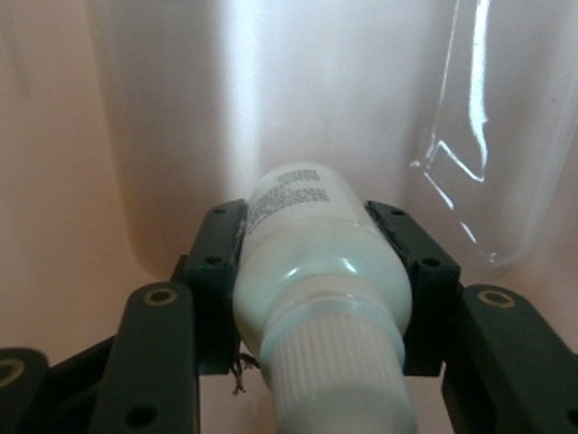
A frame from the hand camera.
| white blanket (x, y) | no white blanket in view |
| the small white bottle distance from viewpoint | 0.069 meters |
